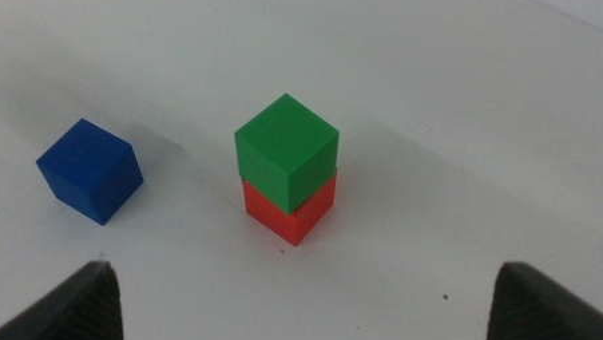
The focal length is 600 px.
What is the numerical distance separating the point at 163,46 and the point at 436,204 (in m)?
0.293

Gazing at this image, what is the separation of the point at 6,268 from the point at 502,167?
15.67 inches

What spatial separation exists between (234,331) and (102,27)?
336mm

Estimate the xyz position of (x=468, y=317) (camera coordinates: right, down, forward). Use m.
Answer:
(0.116, 0.103, 0.434)

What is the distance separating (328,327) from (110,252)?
170mm

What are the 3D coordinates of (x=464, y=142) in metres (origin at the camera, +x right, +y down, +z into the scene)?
(0.139, -0.024, 0.526)

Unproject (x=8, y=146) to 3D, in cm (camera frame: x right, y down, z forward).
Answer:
(-24.8, -2.0, 49.9)

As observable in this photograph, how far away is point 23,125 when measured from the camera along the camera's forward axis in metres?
0.512

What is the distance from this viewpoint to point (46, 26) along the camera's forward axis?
1.904 feet

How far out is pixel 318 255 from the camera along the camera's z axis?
0.454 meters

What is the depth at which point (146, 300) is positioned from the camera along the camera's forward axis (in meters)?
0.428

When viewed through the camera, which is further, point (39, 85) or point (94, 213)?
point (39, 85)

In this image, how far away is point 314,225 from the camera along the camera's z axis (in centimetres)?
46.8

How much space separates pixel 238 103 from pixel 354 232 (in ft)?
0.524

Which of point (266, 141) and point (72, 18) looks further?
point (72, 18)

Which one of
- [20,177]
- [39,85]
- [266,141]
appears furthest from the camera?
[39,85]

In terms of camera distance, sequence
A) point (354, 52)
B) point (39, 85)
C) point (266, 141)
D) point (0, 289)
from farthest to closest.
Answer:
1. point (354, 52)
2. point (39, 85)
3. point (0, 289)
4. point (266, 141)

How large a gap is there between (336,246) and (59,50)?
0.326m

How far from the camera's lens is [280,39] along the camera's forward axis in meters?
0.590

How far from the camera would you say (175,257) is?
447mm

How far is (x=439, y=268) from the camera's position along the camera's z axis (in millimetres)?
455

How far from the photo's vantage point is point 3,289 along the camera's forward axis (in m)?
0.429

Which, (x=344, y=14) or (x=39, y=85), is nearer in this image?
(x=39, y=85)
